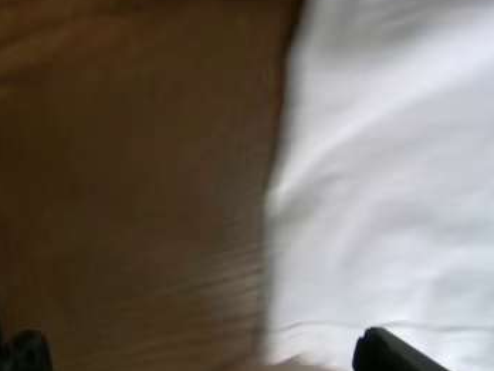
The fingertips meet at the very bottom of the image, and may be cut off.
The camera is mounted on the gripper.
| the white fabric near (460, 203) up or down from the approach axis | down |
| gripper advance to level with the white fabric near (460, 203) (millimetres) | 131 |
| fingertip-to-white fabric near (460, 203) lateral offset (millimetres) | right by 128 |
